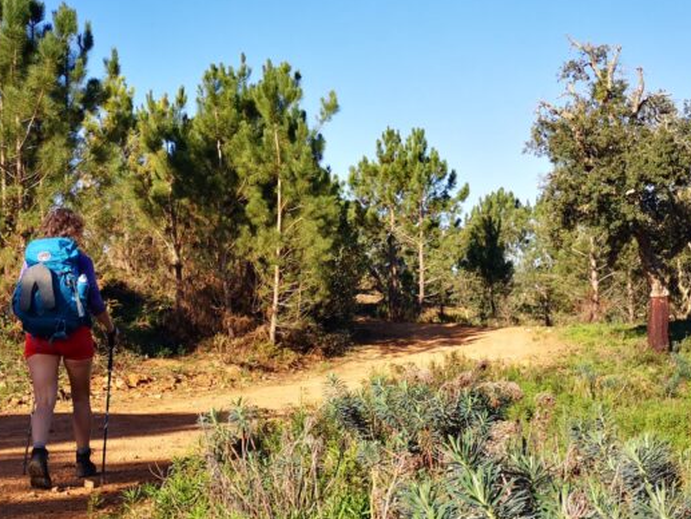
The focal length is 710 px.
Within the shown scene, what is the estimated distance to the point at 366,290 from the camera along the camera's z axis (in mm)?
31296

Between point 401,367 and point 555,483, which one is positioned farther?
point 401,367

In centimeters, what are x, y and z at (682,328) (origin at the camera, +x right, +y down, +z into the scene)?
(873, 181, 1836)

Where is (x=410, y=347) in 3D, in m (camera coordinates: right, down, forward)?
(1.75, 2.37, 18.87)

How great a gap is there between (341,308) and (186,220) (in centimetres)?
633

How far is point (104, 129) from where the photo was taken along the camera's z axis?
621 inches

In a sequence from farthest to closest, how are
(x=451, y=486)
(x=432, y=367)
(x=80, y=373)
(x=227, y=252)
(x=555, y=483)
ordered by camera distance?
(x=227, y=252) → (x=432, y=367) → (x=80, y=373) → (x=555, y=483) → (x=451, y=486)

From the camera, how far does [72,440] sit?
6.77 metres

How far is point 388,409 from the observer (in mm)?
5247

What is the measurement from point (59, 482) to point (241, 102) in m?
12.4

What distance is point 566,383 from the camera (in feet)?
31.8

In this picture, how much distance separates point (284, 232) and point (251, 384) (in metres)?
3.85

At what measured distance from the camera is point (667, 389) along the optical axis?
9368 millimetres

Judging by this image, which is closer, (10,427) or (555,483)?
(555,483)

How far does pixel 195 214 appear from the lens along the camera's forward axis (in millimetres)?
15267

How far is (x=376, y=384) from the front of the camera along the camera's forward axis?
5918 mm

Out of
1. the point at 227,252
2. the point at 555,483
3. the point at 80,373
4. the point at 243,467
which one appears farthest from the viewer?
the point at 227,252

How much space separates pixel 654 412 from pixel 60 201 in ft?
34.7

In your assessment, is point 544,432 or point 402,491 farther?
point 544,432

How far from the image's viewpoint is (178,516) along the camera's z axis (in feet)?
13.3

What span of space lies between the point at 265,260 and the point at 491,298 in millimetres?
19571

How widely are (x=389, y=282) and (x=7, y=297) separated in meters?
19.4

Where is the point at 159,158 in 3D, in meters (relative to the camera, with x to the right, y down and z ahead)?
(-3.78, -2.02, 14.63)
